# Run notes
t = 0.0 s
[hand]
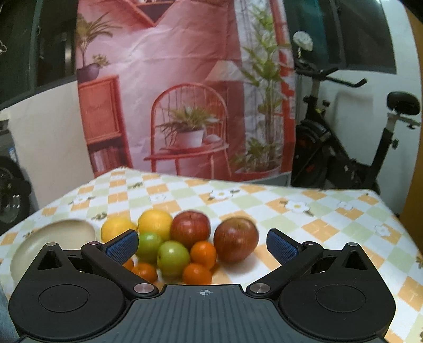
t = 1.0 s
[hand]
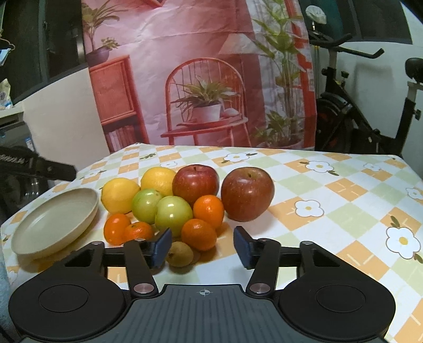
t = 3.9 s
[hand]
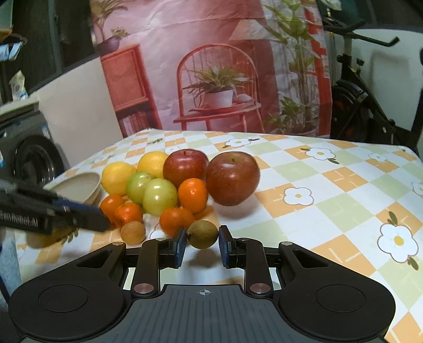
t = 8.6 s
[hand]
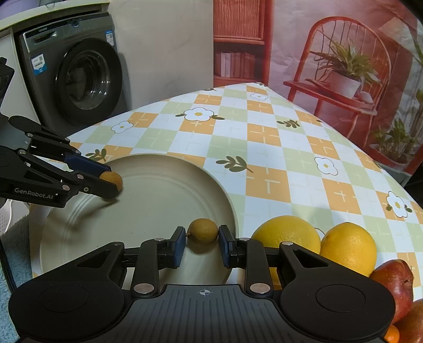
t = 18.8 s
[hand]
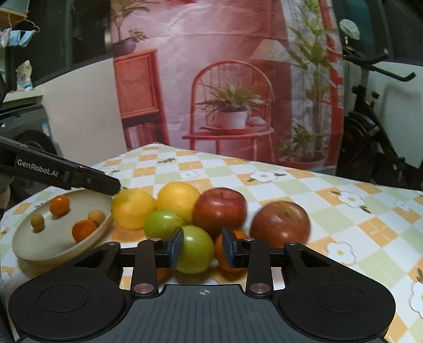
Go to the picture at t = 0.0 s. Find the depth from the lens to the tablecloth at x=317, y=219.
Estimated at 33.4 cm.

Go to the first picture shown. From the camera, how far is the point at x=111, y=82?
The point at x=111, y=82 sits about 75.8 cm away.

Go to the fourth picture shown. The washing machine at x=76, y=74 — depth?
It's 79.2 cm away.

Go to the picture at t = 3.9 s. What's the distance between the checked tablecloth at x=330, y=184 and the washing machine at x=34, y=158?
approx 150.9 cm

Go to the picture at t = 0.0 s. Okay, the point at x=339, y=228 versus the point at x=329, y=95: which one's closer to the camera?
Going with the point at x=339, y=228.

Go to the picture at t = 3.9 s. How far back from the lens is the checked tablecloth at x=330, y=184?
22.7 cm from the camera.

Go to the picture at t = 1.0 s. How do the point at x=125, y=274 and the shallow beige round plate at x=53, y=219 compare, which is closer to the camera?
That's the point at x=125, y=274.

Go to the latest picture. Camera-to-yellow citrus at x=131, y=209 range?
23.5 cm from the camera.

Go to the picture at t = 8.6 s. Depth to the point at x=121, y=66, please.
The camera is 100.1 cm from the point at x=121, y=66.

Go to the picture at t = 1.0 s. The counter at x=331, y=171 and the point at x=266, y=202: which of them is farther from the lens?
The counter at x=331, y=171, by depth.

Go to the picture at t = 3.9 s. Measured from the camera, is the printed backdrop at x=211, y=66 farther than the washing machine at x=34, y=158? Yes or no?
No

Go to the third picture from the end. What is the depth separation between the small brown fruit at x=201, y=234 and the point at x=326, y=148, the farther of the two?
The gap is 18.2 cm.

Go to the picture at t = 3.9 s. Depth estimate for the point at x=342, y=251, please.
Roughly 14.1 cm.

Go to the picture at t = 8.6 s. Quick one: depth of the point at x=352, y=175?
It's roughly 24.5 cm from the lens.

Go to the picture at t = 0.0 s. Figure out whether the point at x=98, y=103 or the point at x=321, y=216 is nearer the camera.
Going with the point at x=321, y=216.

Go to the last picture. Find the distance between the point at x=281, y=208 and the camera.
Close to 18.0 cm.

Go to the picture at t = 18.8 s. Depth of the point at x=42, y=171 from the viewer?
10.6 cm from the camera.

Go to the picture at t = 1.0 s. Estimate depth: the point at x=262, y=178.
21.4 cm or so.

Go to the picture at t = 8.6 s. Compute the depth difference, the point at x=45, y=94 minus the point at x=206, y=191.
Estimated 37.1 cm.

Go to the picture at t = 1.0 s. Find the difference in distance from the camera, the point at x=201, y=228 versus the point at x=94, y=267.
My estimate is 12.6 cm.

